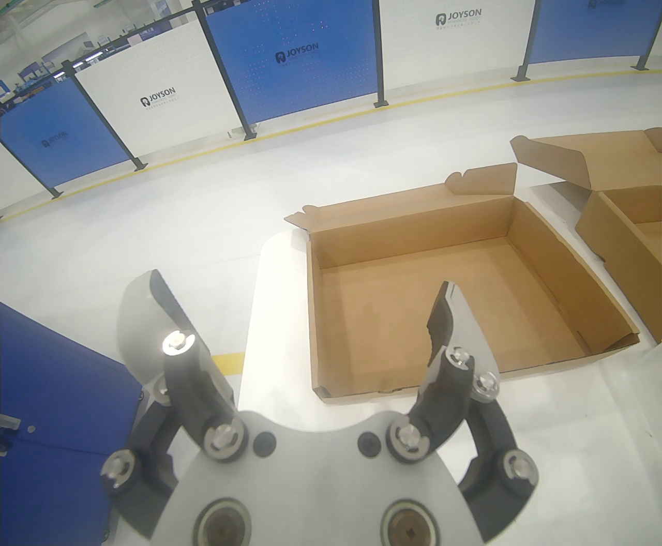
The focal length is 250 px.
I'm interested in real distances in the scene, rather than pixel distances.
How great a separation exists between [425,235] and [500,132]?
7.149 ft

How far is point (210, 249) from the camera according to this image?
1.691 metres

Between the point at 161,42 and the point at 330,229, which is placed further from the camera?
the point at 161,42

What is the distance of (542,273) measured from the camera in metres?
0.316

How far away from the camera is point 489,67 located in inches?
91.56

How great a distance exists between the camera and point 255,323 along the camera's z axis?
0.374 m

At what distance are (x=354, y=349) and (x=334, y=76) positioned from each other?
2.920 m

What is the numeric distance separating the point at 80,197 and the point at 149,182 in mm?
1068

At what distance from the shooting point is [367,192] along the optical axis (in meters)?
1.710

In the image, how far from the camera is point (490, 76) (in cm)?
239.8

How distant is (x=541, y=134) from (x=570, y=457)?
237.3 centimetres

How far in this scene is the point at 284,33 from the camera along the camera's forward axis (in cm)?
207.9

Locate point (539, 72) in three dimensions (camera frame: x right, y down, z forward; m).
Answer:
(2.287, -2.095, 2.321)

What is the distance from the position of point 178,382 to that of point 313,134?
285.6 cm

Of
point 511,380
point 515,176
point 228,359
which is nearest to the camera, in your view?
point 511,380

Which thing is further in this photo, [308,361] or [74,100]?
[74,100]

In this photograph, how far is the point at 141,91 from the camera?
2.384m

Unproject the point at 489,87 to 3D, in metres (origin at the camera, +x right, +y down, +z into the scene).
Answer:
(1.749, -1.912, 2.402)

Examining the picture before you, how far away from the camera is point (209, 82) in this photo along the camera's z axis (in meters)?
2.394

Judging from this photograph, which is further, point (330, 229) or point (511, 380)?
point (330, 229)

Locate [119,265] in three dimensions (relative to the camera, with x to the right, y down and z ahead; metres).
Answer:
(-1.486, -0.053, 1.776)

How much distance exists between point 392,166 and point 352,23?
4.654 ft

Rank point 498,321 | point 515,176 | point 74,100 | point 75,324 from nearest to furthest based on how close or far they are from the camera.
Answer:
point 498,321
point 515,176
point 75,324
point 74,100
